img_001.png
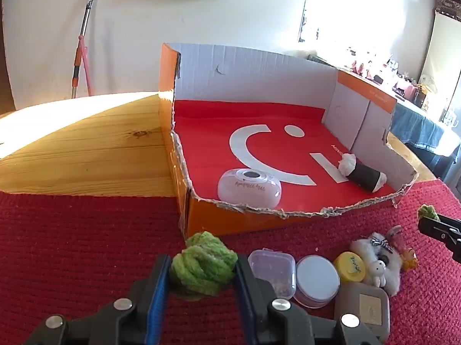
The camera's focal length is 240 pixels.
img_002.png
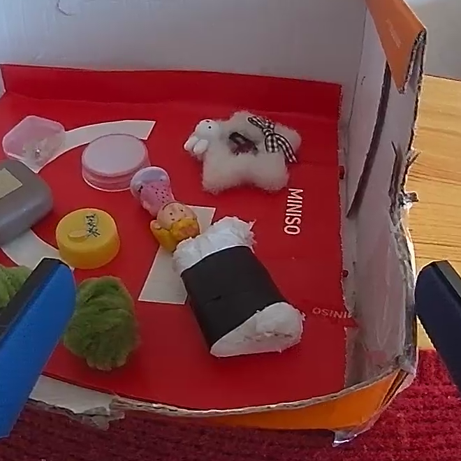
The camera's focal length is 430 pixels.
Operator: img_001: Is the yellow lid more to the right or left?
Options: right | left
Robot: right
